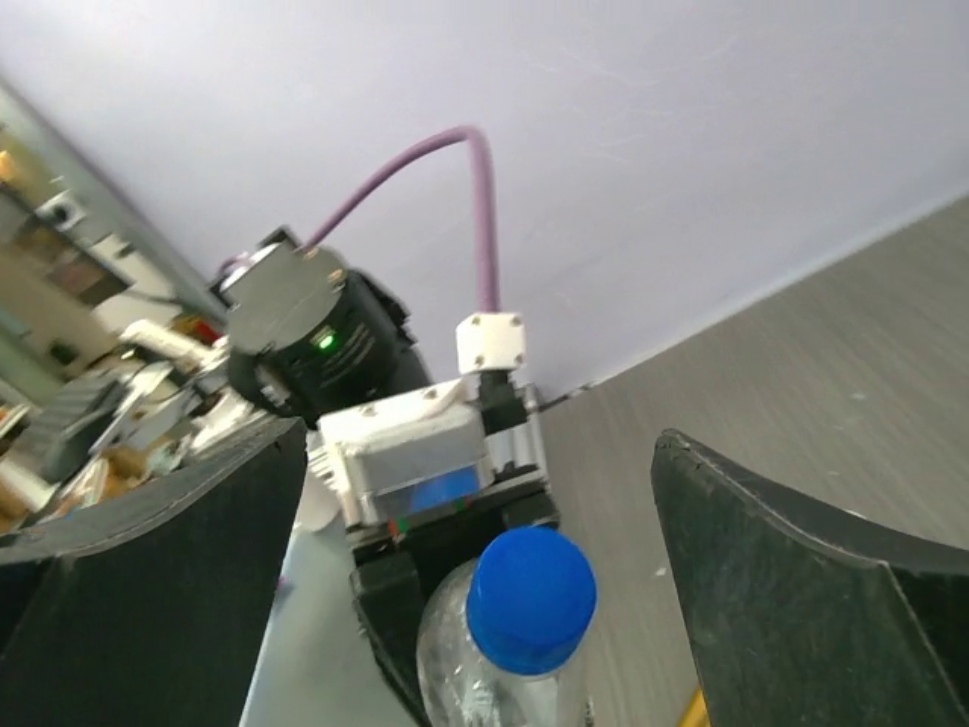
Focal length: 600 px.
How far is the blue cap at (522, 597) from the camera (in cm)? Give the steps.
Physical size ≈ 2.8 cm
Edge pixels: (472, 581), (589, 620)
Apparent size = √((589 − 472)² + (620 − 581)²) = 123 px
Distance from the camera = focal length × physical size / apparent size = 600 × 2.8 / 123 = 13.7 cm
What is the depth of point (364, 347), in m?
0.24
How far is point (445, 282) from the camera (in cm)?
83.3
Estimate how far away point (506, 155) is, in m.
0.74
